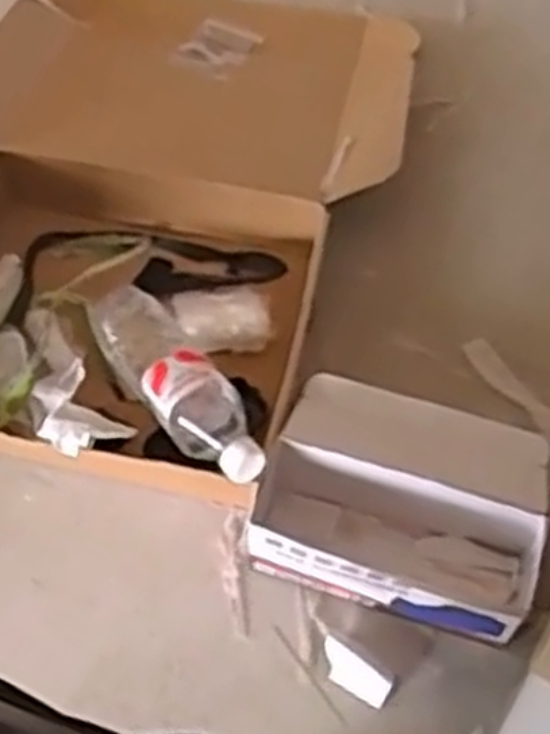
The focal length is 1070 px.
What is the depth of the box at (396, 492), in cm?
84.9
